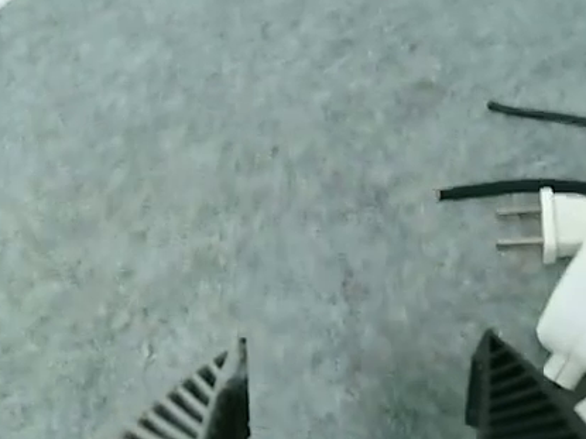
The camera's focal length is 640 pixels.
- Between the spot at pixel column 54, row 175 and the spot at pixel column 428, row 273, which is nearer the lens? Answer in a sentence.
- When the spot at pixel column 428, row 273 and the spot at pixel column 54, row 175 are compared by distance to the camera, the closer is the spot at pixel column 428, row 273.
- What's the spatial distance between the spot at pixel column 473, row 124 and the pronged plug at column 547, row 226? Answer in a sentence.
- The segment joining the spot at pixel column 473, row 124 and the pronged plug at column 547, row 226 has a length of 2.0 inches.
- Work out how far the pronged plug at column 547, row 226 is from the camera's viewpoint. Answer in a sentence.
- Looking through the camera, the pronged plug at column 547, row 226 is about 7.7 inches away.
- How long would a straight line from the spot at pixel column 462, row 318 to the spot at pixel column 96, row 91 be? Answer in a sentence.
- The spot at pixel column 462, row 318 and the spot at pixel column 96, row 91 sit about 7.5 inches from each other.
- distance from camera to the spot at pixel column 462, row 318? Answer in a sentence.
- The distance from the camera to the spot at pixel column 462, row 318 is 7.7 inches.
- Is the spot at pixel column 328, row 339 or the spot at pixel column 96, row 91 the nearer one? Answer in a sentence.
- Comparing the spot at pixel column 328, row 339 with the spot at pixel column 96, row 91, the nearer to the camera is the spot at pixel column 328, row 339.
